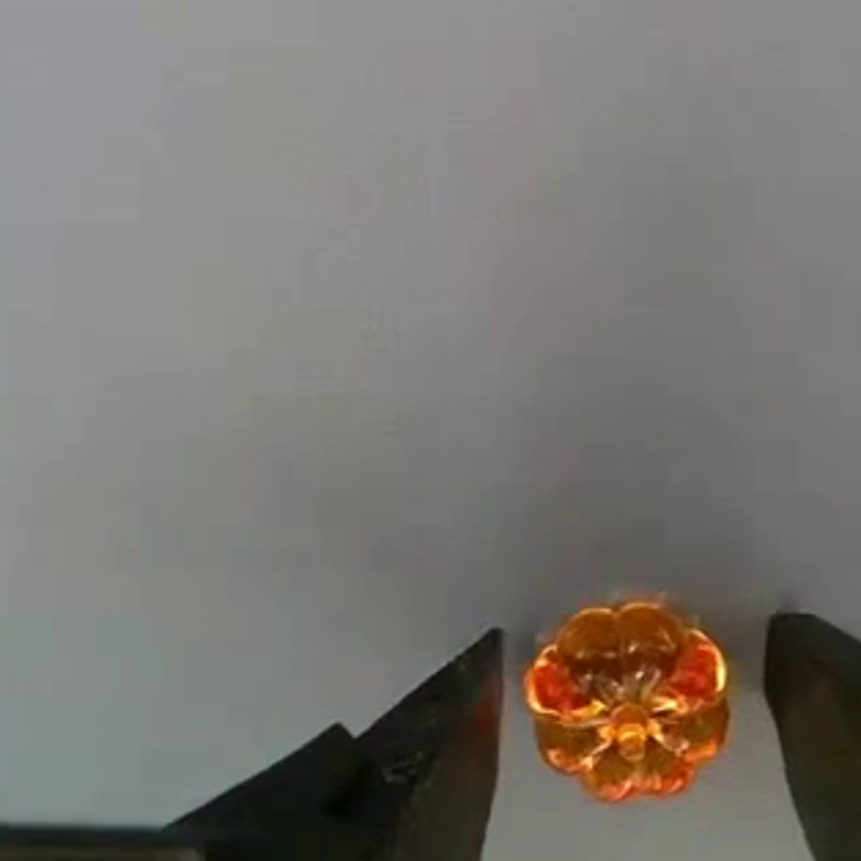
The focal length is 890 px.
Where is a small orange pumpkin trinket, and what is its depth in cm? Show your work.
Location: (623, 697)
Edges: (529, 713), (727, 686)
Size in pixels = √((727 − 529)² + (713 − 686)²) = 200 px
Physical size ≈ 2.1 cm
Depth = focal length × physical size / size in pixels = 890 × 2.1 / 200 = 9.3 cm
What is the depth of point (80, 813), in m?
0.112
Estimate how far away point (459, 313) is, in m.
0.089
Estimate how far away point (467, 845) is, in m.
0.080
